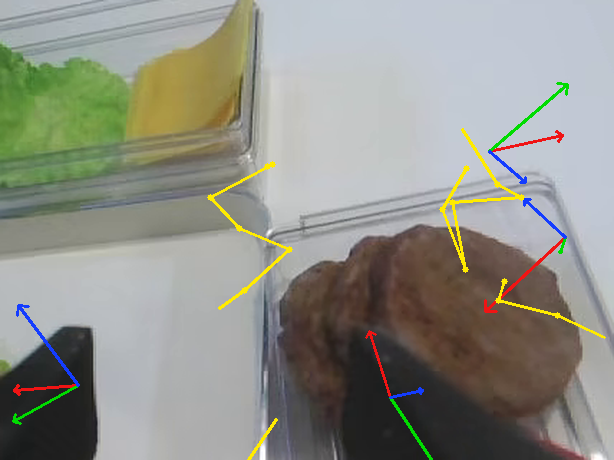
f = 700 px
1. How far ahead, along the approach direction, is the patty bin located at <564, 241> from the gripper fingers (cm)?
18.1 cm.
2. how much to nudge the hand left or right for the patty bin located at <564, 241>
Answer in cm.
Right 15.2 cm.
